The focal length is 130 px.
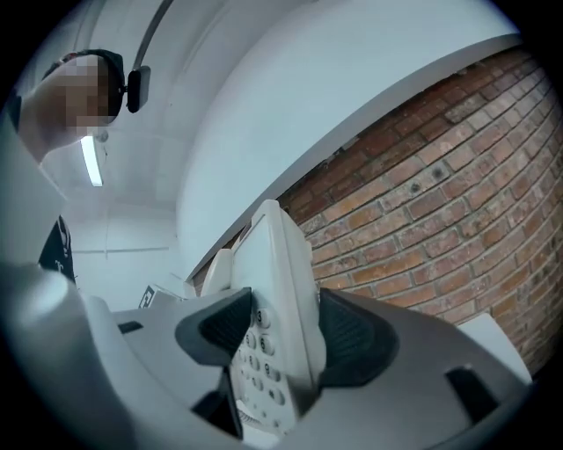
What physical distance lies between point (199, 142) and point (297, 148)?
160.6cm

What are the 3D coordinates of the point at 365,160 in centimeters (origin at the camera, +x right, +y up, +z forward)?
(27.2, 21.4, 37.3)

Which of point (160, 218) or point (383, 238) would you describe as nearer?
point (383, 238)

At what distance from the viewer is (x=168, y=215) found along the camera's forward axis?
2508mm

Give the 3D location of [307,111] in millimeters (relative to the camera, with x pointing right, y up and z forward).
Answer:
(80, 375, 355)

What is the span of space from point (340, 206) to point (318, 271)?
255 millimetres

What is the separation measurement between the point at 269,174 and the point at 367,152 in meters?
0.348

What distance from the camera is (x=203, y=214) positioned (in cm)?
100.1

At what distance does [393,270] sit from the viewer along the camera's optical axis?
320 mm

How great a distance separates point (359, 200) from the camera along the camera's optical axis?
39.6 centimetres

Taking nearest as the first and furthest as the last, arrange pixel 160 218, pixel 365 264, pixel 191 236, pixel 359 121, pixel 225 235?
pixel 359 121 → pixel 365 264 → pixel 225 235 → pixel 191 236 → pixel 160 218

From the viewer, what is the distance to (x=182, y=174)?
6.775ft

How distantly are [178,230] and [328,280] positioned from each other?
289.2 cm

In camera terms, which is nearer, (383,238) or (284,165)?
(383,238)

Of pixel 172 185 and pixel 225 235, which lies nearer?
pixel 225 235

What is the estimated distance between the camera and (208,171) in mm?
960

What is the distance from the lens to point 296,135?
386 millimetres

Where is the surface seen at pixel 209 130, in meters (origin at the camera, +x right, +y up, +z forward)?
(-0.717, 0.931, 1.048)

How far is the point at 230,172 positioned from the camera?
0.678m

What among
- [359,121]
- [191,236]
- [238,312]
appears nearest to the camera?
[238,312]

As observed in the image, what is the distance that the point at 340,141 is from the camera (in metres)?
0.357

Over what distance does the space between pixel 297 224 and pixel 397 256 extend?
37.7 centimetres

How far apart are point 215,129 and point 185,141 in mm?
1189
